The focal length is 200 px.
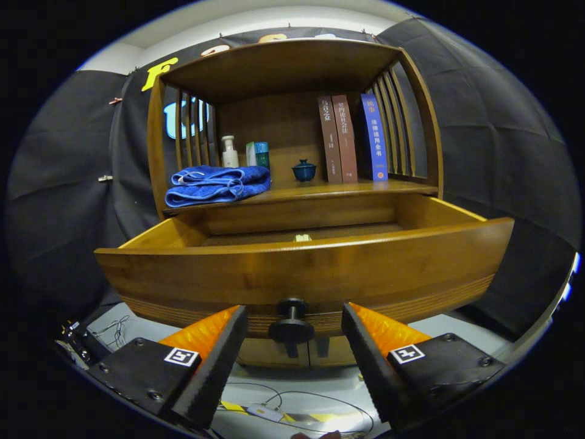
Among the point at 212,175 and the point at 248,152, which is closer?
the point at 212,175

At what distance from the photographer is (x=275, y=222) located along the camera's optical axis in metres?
0.460

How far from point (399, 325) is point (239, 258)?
0.415 ft

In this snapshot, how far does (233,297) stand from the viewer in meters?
0.160

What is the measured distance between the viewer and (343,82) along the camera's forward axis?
0.456 metres

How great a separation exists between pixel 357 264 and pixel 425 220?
24.3cm

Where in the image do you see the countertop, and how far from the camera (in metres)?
(327, 192), 0.315 metres

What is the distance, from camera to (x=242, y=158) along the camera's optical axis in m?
0.634

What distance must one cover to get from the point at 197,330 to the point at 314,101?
0.714 meters

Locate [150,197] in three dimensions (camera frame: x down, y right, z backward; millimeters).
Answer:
(-165, -882, -1004)

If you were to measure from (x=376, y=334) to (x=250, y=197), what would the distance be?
0.316 meters

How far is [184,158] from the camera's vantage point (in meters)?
0.451

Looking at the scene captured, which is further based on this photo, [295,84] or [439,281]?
[295,84]

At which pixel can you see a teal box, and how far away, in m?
(258,153), 0.517 m

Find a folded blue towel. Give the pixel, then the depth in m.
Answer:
[217,185], 0.328 m

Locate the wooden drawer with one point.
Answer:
(303,268)

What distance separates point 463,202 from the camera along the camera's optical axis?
61.7 centimetres

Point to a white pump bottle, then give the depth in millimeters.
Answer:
[230,152], 518 millimeters

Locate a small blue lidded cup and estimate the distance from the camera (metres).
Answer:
(304, 170), 0.520 metres

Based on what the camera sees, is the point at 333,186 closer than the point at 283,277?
No

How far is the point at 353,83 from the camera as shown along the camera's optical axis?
1.520 feet

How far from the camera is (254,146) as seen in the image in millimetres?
516

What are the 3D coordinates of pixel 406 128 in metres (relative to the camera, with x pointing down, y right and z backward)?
(-0.231, 0.247, -0.341)
